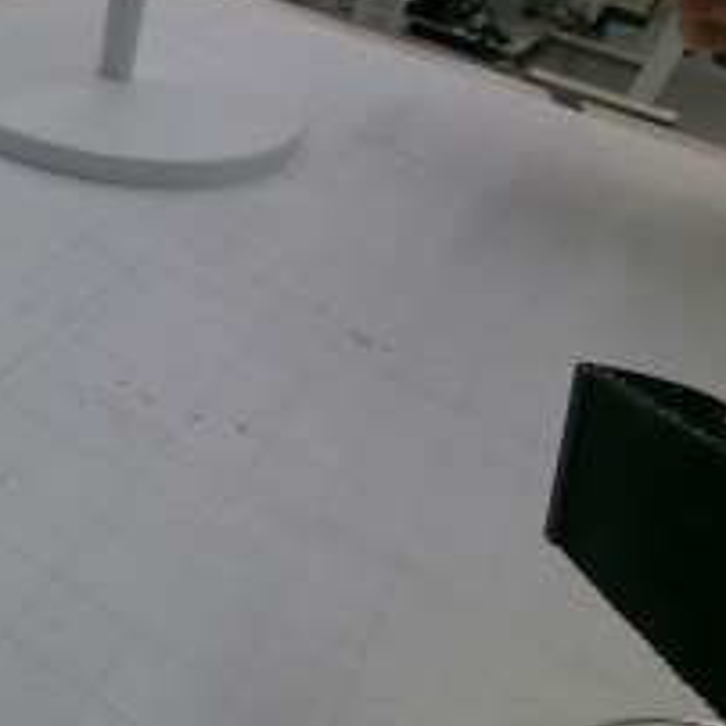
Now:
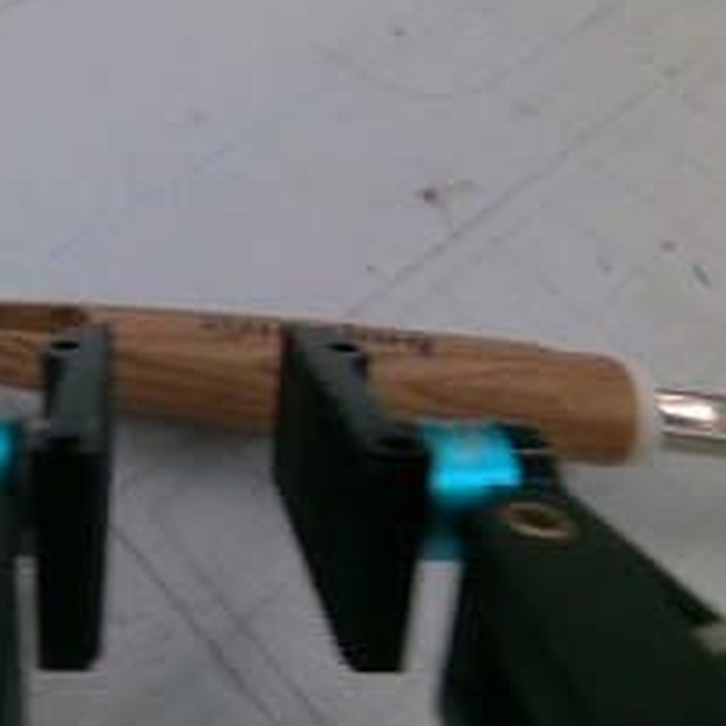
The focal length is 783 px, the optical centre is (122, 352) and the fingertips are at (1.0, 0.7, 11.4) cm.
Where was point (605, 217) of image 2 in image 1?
[81, 369]
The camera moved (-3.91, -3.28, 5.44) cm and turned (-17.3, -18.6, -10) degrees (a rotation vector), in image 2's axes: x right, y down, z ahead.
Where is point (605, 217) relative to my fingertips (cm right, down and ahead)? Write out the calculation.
Match in image 1: (81, 369)
Lens distortion: small
Without the rotation = (81, 369) rotated by (17.3, 18.6, 10) degrees = (365, 137)
Shift in x = 365 - 605 = -240 px
Pixels from centre = 365 - 122 = 243 px
Depth = (focal length × move right - pixels from centre × move ahead) / shift = (783 × (-3.91) - 243 × 5.44) / (-240) = (-3061.53 - 1321.92) / (-240) = -4383.45 / (-240) = 18.3 cm
Right of the camera = (x - centre x) × depth / focal length = (605 - 122) × 18.3 / 783 = 11.3 cm
Down from the camera = (y - centre y) × depth / focal length = (217 - 352) × 18.3 / 783 = -3.2 cm
Offset = (right, down, depth) - fingertips = (11.3, -3.2, 18.3) - (1.0, 0.7, 11.4) = (10.3, -3.9, 6.9) cm
Between the fingers? no
